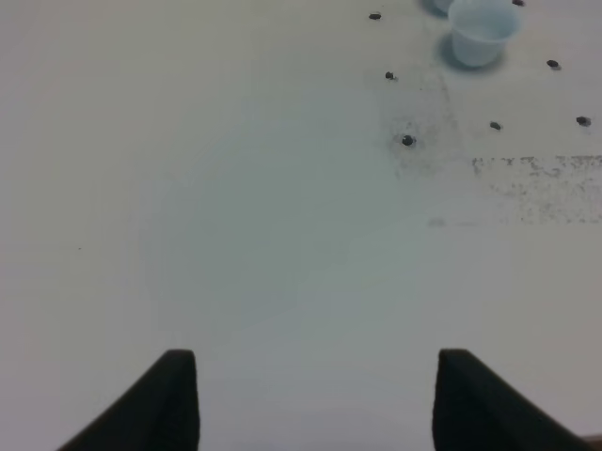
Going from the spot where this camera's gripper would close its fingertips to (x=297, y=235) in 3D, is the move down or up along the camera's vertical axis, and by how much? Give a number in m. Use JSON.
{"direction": "up", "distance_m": 0.026}

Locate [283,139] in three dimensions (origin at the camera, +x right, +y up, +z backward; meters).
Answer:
(-0.015, 0.060, -0.379)

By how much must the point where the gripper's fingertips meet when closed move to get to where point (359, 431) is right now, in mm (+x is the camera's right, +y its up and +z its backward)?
(22, -65, -145)

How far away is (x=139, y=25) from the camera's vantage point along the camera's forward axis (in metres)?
0.44

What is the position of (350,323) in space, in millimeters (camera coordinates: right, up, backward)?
(23, -50, -301)

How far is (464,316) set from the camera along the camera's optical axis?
0.31 metres

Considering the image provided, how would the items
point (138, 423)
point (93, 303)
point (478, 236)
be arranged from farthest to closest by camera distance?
point (478, 236)
point (93, 303)
point (138, 423)

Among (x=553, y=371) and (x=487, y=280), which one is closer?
(x=553, y=371)

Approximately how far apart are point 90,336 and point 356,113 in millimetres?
223

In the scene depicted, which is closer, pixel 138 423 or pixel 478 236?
pixel 138 423

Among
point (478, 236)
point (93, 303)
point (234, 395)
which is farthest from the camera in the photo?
point (478, 236)

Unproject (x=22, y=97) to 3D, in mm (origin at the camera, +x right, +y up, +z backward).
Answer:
(-194, 90, -393)

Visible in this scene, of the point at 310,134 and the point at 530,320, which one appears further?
the point at 310,134

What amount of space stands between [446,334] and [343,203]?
0.10 meters

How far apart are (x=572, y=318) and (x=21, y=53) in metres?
0.41

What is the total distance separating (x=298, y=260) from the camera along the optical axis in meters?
0.32

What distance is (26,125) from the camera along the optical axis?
37.8cm

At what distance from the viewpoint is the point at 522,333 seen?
302mm

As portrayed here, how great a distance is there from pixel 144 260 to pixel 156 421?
23.9 centimetres

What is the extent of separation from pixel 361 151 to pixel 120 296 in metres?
0.17

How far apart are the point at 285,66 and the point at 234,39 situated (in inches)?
1.93

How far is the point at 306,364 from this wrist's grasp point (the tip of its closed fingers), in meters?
0.17

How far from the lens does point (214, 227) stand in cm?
33.5

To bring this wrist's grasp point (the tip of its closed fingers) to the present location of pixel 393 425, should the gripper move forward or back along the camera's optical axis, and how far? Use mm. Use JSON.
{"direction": "forward", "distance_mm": 147}

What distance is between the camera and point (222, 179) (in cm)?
35.6

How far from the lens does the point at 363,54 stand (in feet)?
1.42

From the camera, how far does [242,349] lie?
0.955 feet
